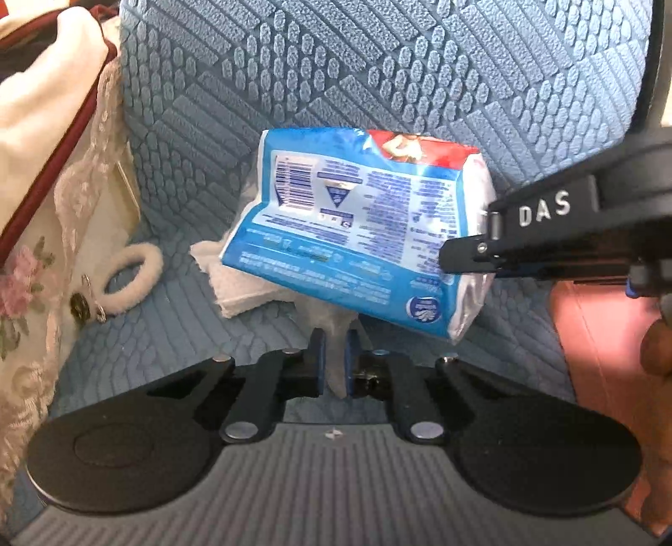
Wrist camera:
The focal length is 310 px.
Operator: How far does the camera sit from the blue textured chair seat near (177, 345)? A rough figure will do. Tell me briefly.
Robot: The blue textured chair seat near (177, 345) is at a depth of 180 mm.
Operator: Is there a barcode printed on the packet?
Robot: Yes, there is.
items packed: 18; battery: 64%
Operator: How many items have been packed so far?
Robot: So far, 18 items have been packed.
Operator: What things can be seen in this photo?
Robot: A blue and red packet, a white cloth-like item, a cream floral bag with lace, a pale fuzzy ring, a blue textured seat, a pinkish-orange object, part of a hand, and black gripper parts, one marked DAS.
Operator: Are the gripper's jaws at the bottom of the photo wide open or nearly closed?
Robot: Nearly closed.
